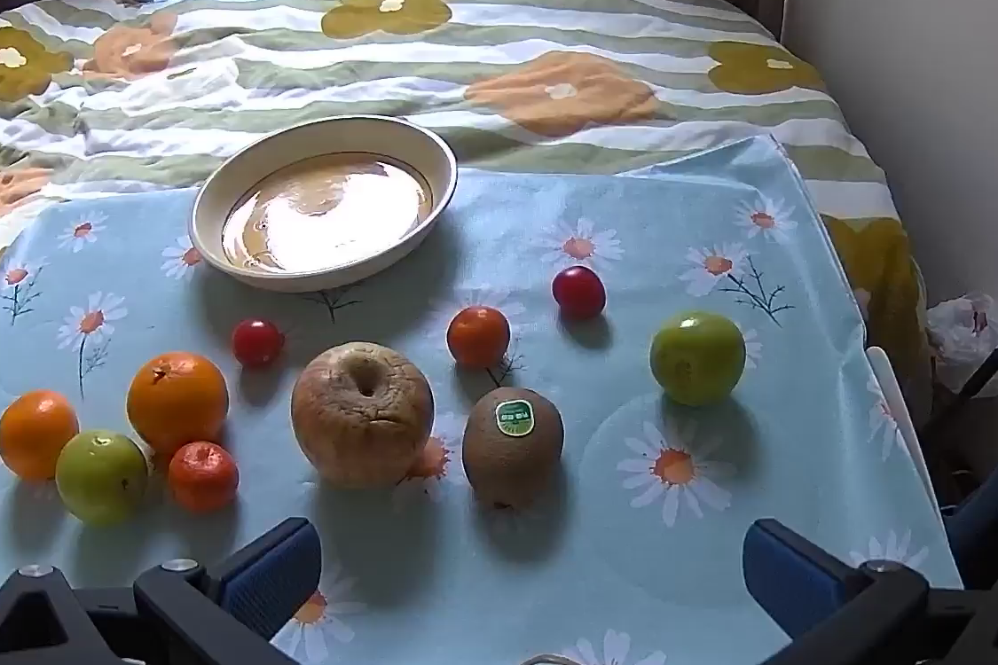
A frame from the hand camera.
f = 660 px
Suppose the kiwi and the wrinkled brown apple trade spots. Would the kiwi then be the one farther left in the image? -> Yes.
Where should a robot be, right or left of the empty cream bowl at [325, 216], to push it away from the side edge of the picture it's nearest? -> Left.
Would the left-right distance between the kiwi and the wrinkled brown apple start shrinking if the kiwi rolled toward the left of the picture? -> Yes.
